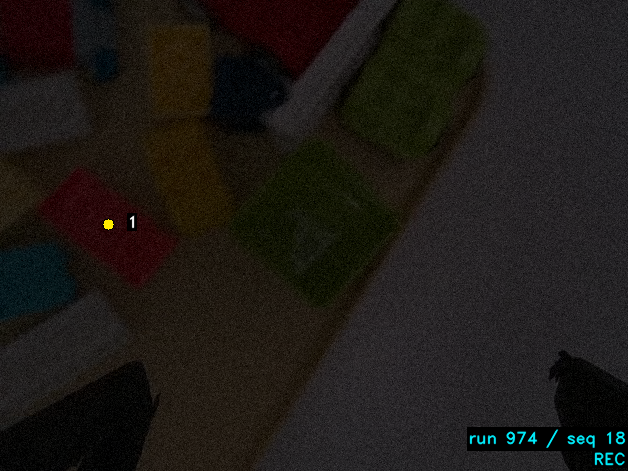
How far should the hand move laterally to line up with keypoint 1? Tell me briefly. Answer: Just about 5.2 inches left.
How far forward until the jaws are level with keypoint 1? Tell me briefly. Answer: 5.2 inches ahead.
